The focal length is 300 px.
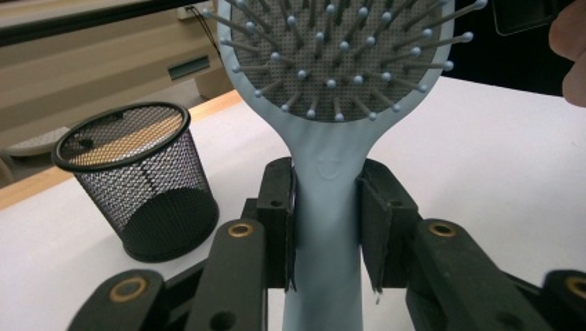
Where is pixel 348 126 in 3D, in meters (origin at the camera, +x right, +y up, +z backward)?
(0.015, 0.011, -0.083)

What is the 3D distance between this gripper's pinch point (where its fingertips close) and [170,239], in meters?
0.163

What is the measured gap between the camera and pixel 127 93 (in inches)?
51.50

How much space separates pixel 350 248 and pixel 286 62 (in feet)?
0.182

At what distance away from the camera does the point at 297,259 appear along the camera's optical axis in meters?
0.088

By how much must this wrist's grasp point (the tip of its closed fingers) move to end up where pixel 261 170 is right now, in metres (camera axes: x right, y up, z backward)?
(-0.043, 0.002, -0.205)

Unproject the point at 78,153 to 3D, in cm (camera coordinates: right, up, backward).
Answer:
(-15.0, 0.8, -20.8)

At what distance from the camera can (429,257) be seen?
62 mm

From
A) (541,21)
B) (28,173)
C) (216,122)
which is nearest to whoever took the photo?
(541,21)

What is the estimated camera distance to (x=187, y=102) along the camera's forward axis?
2.035m

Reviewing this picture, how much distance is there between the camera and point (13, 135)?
1.106 m

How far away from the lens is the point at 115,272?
0.233m

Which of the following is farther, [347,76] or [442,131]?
[442,131]

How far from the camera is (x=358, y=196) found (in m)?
0.091

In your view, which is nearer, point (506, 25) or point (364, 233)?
point (364, 233)

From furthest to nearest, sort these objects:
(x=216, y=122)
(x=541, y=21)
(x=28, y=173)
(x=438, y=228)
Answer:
(x=28, y=173) → (x=216, y=122) → (x=541, y=21) → (x=438, y=228)

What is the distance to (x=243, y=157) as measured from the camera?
34.1 cm

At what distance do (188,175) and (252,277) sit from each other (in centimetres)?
17.6

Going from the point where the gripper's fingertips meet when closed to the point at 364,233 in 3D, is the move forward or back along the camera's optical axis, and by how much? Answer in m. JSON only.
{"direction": "back", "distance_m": 0.025}

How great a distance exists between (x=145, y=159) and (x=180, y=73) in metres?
1.373

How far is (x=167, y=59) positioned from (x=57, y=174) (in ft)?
3.613

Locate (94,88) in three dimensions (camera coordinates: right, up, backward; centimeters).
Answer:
(-81.4, 31.4, -121.9)

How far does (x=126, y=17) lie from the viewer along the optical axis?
94.5cm

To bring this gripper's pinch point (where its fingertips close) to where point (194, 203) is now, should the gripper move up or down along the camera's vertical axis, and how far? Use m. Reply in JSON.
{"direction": "down", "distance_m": 0.022}

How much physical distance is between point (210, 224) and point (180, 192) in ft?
0.165

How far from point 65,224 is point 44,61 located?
112.7 centimetres

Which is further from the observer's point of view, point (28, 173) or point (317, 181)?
point (28, 173)
